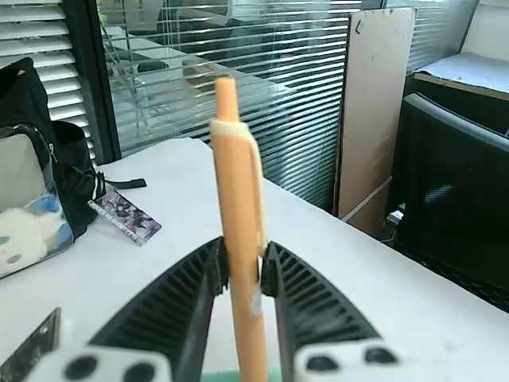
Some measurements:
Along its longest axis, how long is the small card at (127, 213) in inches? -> 3.7 inches end to end.
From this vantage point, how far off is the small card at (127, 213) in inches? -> Somewhere near 20.9 inches.
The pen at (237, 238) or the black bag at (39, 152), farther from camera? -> It's the black bag.
